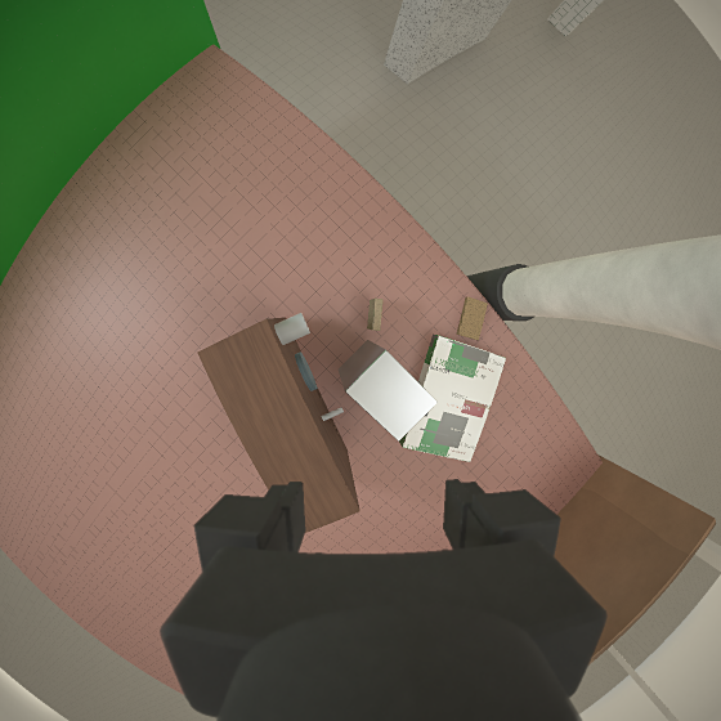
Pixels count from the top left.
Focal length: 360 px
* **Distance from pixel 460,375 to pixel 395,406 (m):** 0.172
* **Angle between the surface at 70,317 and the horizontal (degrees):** 0
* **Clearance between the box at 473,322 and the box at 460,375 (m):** 0.011
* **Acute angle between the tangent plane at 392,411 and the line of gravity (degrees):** 90
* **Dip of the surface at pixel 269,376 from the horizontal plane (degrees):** 0
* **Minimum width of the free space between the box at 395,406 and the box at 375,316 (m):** 0.015
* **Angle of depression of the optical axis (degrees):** 81
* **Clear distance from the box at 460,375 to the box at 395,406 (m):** 0.019
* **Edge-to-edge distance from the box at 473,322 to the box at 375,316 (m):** 0.125
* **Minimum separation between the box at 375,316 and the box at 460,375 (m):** 0.086
